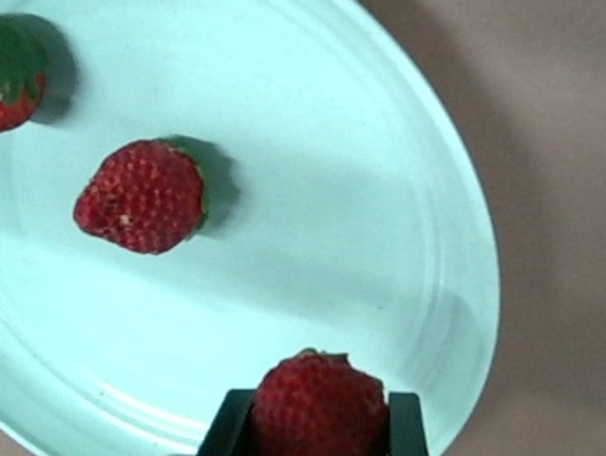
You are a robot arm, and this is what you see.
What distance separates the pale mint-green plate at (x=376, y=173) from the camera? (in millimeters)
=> 181 mm
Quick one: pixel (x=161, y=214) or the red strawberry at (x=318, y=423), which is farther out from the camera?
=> Pixel (x=161, y=214)
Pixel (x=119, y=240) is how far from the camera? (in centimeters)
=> 18.1 cm
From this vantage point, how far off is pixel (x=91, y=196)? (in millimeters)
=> 178 mm
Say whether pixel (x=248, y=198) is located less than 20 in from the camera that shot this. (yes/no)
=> Yes
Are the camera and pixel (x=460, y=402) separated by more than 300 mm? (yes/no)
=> No
